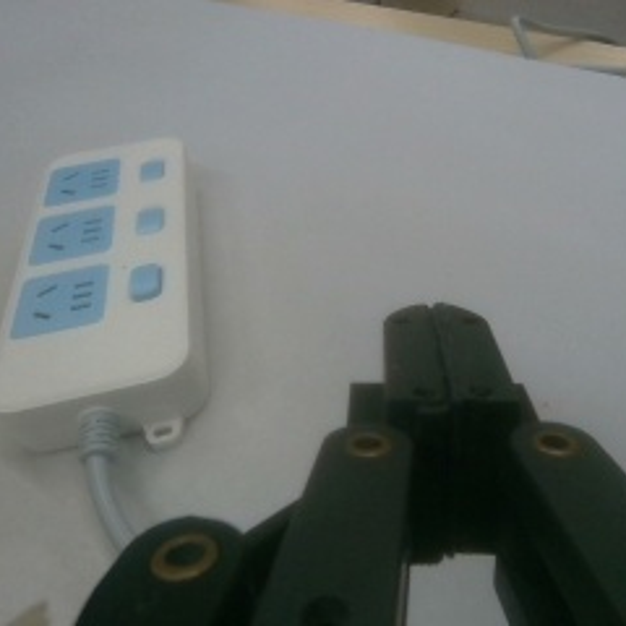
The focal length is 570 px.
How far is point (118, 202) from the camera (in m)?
0.26
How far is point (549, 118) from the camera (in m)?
0.35
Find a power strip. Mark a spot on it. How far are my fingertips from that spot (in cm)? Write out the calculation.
Where the fingertips would meet: at (424, 346), depth ≈ 11.2 cm
Power strip: at (97, 350), depth ≈ 20.3 cm
Forward = object depth - fingertip depth = 20.3 - 11.2 = 9.1 cm
Right of the fingertips ≈ -11.0 cm
Down from the fingertips ≈ 0.7 cm
Total distance = sqrt(forward^2 + right^2 + down^2) = sqrt(9.1^2 + (-11.0)^2 + 0.7^2) = 14.3 cm
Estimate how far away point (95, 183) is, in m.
0.28
